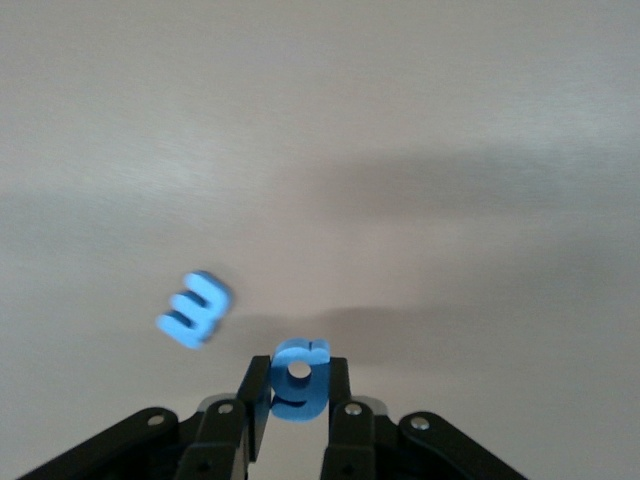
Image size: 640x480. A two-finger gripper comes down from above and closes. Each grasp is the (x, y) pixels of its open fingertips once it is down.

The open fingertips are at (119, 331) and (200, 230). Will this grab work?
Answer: No

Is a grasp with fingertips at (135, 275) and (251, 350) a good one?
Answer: Yes

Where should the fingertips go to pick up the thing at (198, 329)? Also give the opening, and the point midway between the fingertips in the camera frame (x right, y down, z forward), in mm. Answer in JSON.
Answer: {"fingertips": [[160, 281], [234, 333]], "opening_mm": 47, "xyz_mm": [-66, 33, 203]}

